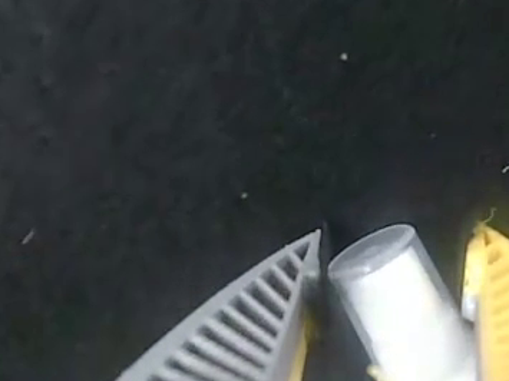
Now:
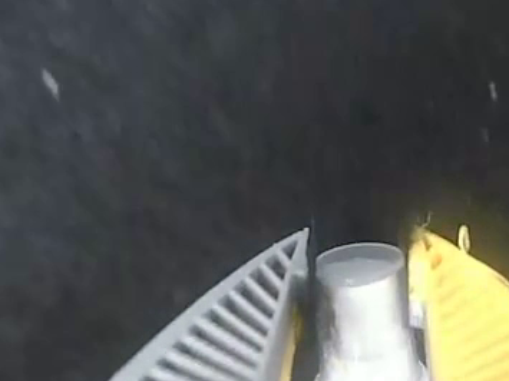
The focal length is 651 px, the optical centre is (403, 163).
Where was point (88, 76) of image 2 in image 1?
out of view
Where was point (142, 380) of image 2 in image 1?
on the gripper
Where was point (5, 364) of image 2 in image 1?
out of view
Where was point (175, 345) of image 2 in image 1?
on the gripper
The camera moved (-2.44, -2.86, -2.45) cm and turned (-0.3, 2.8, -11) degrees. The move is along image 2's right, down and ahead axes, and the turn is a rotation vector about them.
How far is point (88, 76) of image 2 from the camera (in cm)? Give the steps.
Match in image 1: out of view, so can't triangulate
Depth ≈ 12.5 cm
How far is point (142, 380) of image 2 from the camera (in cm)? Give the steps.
Match in image 1: it moves with the camera, so can't triangulate
Depth ≈ 9.0 cm
